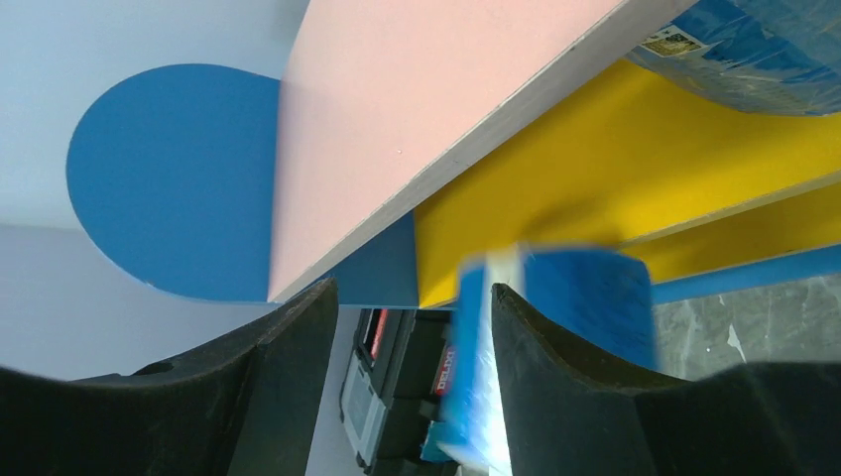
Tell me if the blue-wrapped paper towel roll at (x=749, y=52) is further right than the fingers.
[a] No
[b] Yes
b
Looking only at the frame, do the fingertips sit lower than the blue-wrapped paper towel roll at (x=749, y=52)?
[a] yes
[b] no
a
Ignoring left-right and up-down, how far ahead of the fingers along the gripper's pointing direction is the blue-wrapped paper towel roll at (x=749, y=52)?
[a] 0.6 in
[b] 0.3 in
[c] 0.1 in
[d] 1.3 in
d
